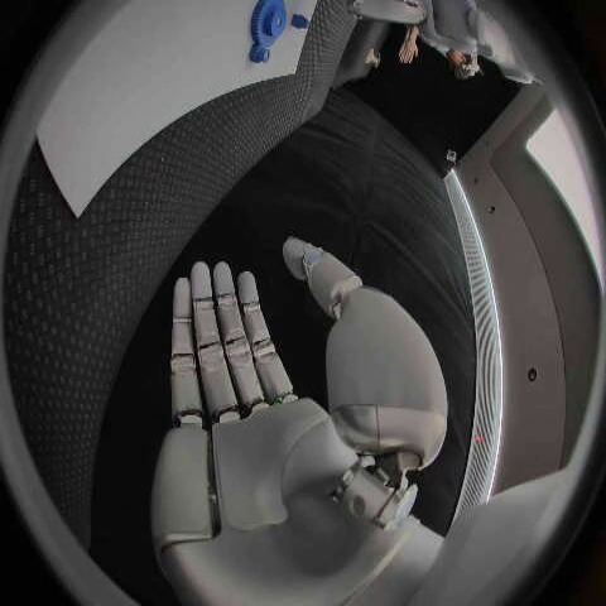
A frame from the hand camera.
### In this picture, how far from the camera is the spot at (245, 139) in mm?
roughly 231 millimeters

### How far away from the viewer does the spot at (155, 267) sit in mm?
roughly 171 millimeters

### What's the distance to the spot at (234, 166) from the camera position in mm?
roughly 245 millimeters

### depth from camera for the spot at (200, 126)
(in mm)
roughly 133 millimeters

